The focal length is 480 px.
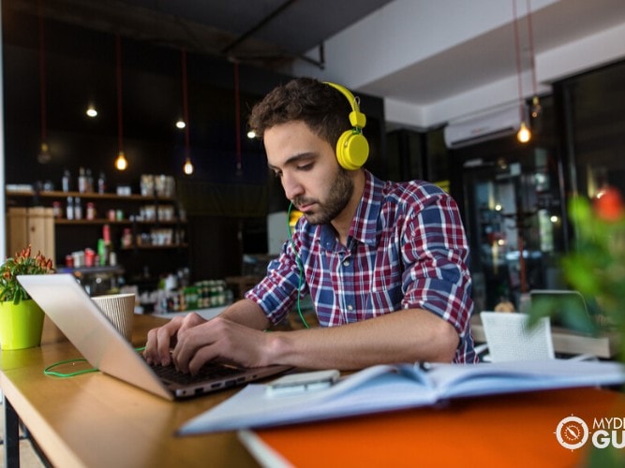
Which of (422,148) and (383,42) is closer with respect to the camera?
(383,42)

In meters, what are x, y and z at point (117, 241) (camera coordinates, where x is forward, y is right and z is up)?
(5.93, -2.36, -0.09)

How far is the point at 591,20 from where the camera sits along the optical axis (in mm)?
3880

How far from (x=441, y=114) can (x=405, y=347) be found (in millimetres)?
5556

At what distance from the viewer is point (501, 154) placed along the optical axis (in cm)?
546

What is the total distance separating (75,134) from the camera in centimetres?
580

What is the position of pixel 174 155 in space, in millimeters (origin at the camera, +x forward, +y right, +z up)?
(6504, -1836, 1044)

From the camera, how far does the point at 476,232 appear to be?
231 inches

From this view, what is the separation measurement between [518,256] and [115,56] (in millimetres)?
4441

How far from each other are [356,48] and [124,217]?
3.39 metres

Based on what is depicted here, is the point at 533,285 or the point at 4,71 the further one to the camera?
the point at 533,285

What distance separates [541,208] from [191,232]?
13.9 feet

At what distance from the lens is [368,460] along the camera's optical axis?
1.48 feet

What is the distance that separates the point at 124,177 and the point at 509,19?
464 cm

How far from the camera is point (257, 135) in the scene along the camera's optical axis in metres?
1.49

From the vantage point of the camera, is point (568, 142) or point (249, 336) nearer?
point (249, 336)

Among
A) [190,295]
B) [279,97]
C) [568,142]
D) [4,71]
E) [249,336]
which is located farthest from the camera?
[190,295]

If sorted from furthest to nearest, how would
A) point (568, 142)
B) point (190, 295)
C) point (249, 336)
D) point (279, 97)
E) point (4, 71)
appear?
point (190, 295), point (568, 142), point (4, 71), point (279, 97), point (249, 336)

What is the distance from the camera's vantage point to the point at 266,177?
6891 mm

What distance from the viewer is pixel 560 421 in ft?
1.77

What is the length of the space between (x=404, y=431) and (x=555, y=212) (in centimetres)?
494

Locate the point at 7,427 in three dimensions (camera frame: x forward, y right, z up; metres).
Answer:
(1.47, -0.91, -0.58)

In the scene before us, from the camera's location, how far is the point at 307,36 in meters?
5.63
